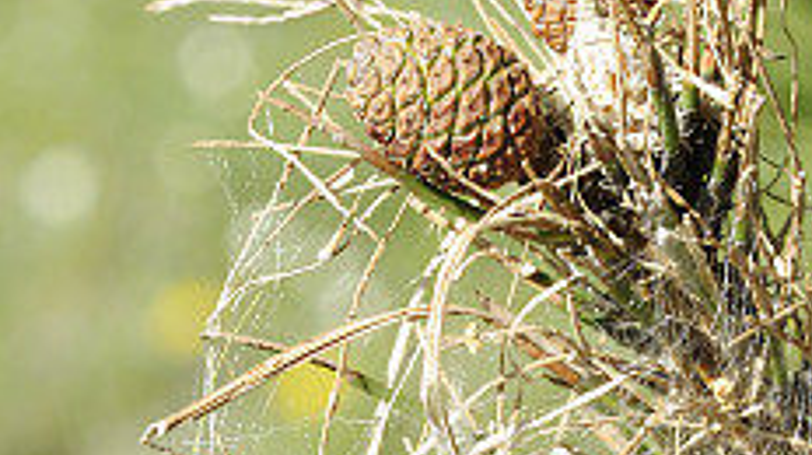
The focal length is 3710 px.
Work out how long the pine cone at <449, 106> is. about 25 mm
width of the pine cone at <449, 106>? about 18 mm
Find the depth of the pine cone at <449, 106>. about 416 mm
